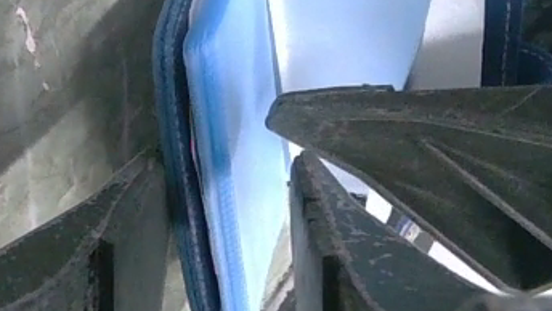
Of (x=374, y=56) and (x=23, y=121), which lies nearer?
(x=23, y=121)

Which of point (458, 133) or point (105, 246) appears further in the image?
point (458, 133)

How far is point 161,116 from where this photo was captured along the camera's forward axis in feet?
0.466

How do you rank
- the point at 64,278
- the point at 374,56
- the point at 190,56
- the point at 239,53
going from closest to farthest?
1. the point at 64,278
2. the point at 190,56
3. the point at 239,53
4. the point at 374,56

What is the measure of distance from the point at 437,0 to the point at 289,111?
47 mm

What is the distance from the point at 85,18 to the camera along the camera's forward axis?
0.155m

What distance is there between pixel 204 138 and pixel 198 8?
2.8 centimetres

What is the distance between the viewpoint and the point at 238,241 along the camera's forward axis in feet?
0.549

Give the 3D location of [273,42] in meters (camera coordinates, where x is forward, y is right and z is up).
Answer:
(0.182, -0.001, 0.030)

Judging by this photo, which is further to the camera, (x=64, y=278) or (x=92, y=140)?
(x=92, y=140)

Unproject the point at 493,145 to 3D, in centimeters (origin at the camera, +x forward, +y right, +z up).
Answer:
(15.9, 4.9, 0.3)

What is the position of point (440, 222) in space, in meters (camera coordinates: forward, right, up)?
(0.180, 0.042, -0.016)

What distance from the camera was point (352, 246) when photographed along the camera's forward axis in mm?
94

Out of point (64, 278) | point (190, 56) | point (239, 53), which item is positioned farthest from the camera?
point (239, 53)

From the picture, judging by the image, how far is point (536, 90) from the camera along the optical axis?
146 millimetres

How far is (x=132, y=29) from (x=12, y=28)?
3.5 centimetres

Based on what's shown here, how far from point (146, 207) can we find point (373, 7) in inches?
3.42

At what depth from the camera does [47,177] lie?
0.160m

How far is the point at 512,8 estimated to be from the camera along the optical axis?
0.564ft

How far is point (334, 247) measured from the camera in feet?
0.306

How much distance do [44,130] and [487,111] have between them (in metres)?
0.097

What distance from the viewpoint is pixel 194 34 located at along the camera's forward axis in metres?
0.139

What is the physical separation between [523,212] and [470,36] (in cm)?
4.6
